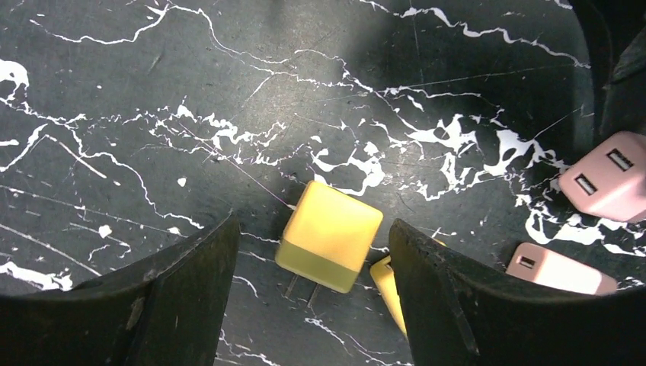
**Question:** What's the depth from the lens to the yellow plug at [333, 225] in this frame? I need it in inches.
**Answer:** approx. 6.2 in

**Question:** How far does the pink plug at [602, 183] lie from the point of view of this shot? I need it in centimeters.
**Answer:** approx. 16.3 cm

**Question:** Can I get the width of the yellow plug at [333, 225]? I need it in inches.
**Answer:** approx. 1.6 in

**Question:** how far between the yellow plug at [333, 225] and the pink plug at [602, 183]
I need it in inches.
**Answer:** approx. 5.4 in

